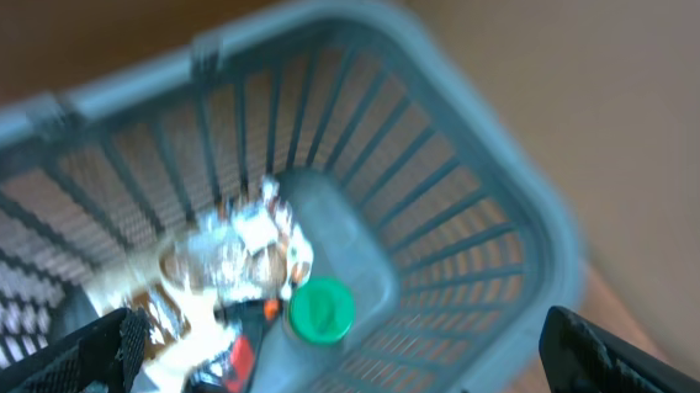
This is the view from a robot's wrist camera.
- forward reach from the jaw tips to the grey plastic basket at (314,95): 350mm
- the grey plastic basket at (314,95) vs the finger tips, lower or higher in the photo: Higher
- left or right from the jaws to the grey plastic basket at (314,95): Left
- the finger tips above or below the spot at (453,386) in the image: Above
